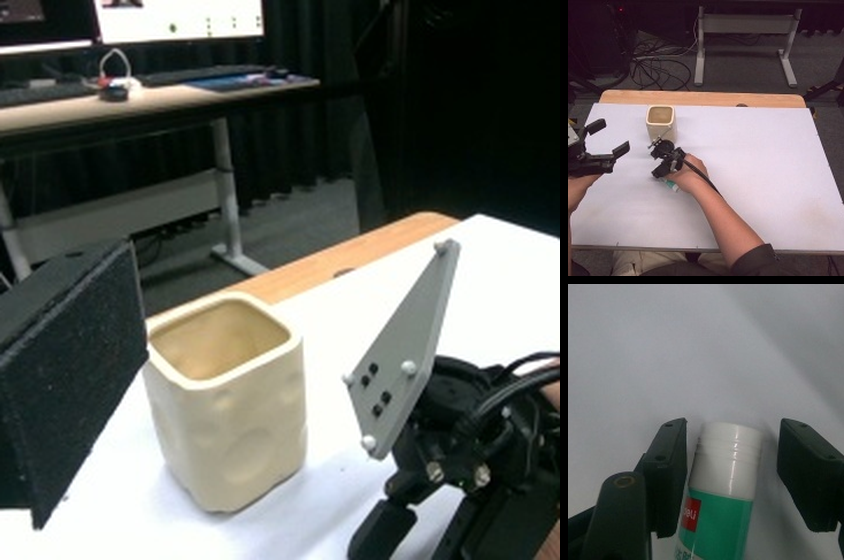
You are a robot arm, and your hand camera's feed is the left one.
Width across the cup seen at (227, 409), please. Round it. I'd put it at 10 centimetres.
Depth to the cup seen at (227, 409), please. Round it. 27 centimetres, roughly.
